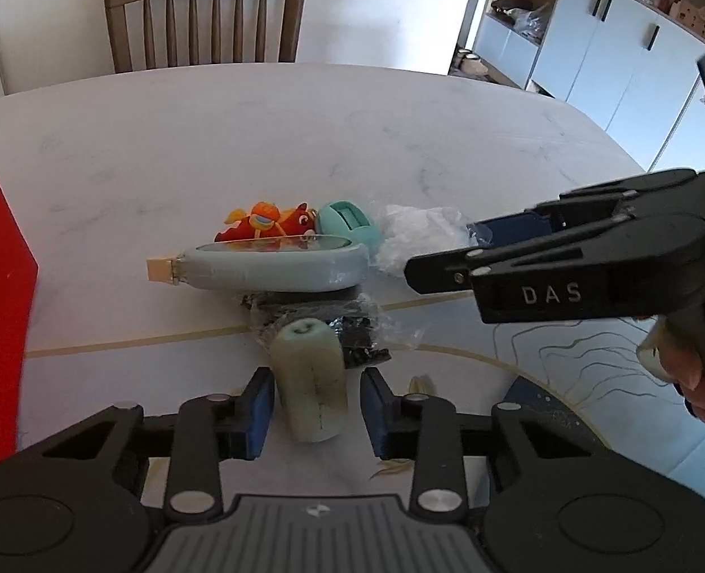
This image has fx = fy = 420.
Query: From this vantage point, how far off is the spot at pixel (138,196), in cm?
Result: 23.3cm.
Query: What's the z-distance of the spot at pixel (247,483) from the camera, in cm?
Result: 14.8cm.
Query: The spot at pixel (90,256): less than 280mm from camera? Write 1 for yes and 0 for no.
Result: 1
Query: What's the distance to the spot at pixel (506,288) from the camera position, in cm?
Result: 14.1cm.
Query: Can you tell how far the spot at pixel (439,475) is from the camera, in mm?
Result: 69mm.
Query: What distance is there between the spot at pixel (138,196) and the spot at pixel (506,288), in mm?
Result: 215mm.
